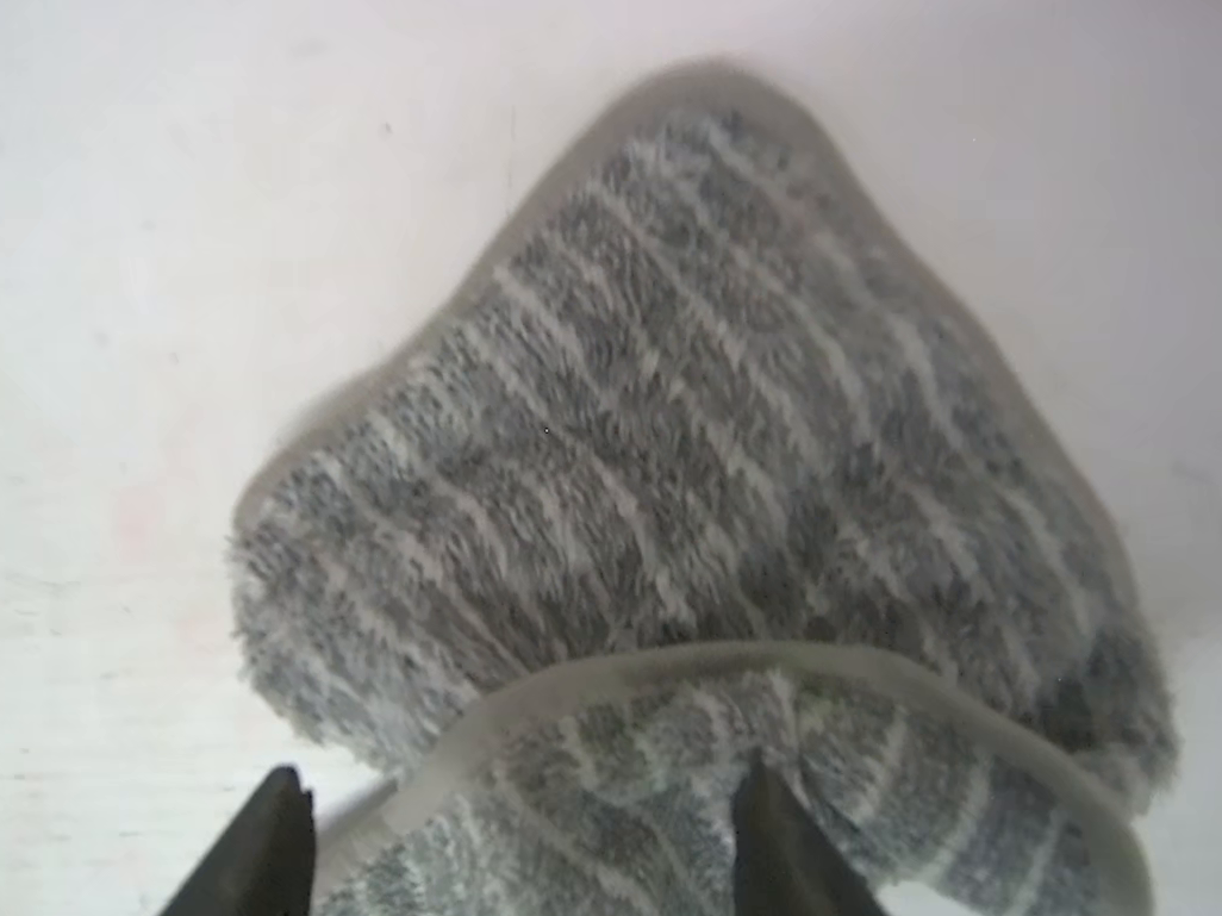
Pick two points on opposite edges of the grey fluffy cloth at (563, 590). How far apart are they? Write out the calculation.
Actual size ≈ 15.5 cm
Edges: (241, 632), (1108, 521)
Size in the image = √((1108 - 241)² + (632 - 521)²) = 874 px
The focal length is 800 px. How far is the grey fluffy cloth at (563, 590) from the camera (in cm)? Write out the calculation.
Distance = focal length × actual size / size in the image = 800 × 15.5 / 874 = 14.2 cm
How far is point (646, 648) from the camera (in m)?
0.135
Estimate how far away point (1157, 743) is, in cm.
13.2
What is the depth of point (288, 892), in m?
0.086
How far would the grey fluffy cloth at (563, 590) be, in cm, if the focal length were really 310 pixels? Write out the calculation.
Distance = focal length × actual size / size in the image = 310 × 15.5 / 874 = 5.5 cm
